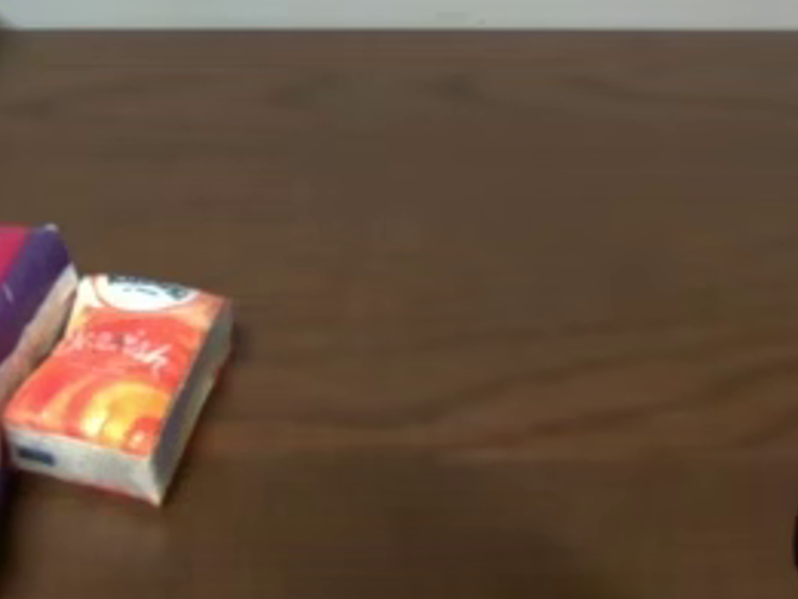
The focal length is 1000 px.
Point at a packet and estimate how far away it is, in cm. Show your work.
Position in the image: (108, 403)
Edge pixels: (72, 481), (161, 282)
Span in the image = √((161 - 72)² + (481 - 282)²) = 218 px
Physical span ≈ 6.9 cm
Distance = focal length × physical span / span in the image = 1000 × 6.9 / 218 = 31.7 cm
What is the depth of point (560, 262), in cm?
39.8
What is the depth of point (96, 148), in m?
0.478
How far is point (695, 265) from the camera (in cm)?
39.5
